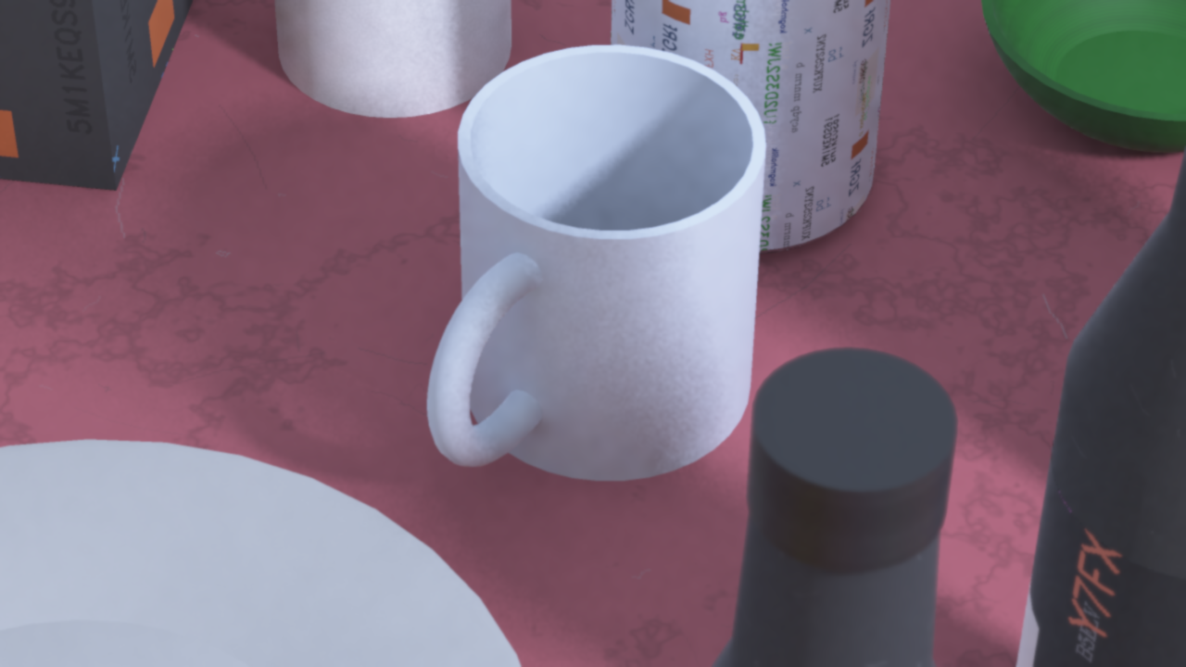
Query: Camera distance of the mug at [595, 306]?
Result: 70.5cm
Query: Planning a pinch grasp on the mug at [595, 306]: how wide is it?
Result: 7.3cm
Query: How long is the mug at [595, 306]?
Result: 10.9cm
